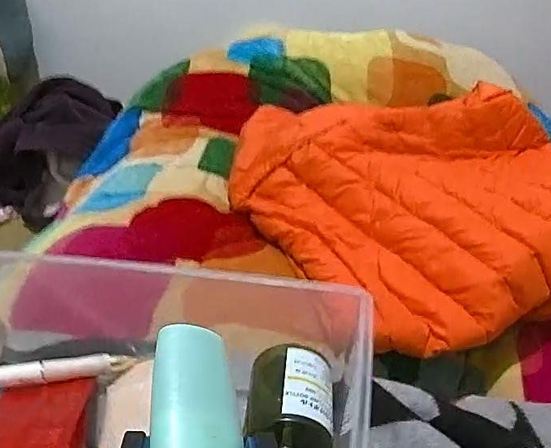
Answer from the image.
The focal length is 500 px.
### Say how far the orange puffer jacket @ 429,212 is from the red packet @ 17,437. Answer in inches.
16.2 in

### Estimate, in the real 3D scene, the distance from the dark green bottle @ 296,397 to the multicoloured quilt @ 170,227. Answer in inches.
14.2 in

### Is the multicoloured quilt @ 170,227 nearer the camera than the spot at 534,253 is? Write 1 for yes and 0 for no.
0

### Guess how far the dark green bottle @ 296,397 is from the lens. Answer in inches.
8.1 in

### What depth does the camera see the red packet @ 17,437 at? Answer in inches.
6.9 in

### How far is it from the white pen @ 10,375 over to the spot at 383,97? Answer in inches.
29.1 in

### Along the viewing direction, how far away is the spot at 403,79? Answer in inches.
32.0 in

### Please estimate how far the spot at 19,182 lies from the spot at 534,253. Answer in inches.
37.3 in

